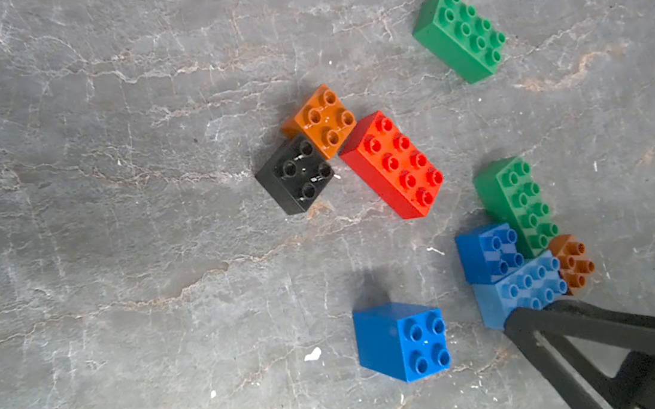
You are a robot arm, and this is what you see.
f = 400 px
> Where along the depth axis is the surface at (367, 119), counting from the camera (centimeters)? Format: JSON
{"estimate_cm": 27}
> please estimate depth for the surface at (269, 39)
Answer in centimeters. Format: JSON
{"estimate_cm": 25}
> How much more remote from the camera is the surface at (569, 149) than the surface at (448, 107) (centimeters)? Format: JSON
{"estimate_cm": 8}
